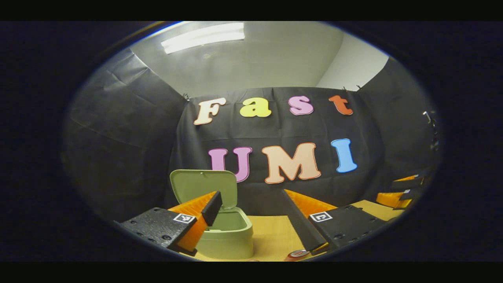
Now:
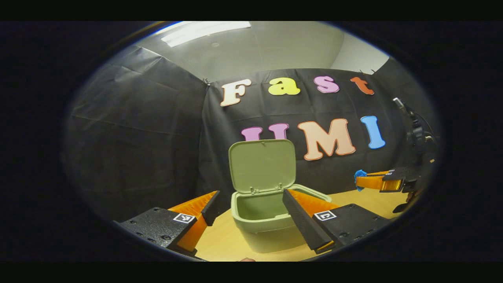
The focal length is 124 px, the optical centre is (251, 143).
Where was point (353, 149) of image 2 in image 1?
[318, 173]
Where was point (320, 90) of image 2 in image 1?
[292, 112]
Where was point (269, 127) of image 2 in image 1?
[234, 150]
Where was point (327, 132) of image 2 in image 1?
[292, 157]
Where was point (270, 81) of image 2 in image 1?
[244, 102]
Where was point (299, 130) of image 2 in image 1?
[262, 154]
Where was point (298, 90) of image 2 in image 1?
[269, 112]
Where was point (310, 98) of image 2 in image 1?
[281, 120]
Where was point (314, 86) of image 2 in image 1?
[288, 107]
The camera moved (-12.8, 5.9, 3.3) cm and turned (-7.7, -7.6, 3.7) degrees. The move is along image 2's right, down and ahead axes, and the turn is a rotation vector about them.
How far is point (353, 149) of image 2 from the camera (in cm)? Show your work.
Match in image 1: (318, 173)
Lens distortion: too large to triangulate
Estimated depth ~ 61.1 cm
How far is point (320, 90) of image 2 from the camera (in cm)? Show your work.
Match in image 1: (292, 112)
Lens distortion: too large to triangulate
Estimated depth ~ 77.2 cm
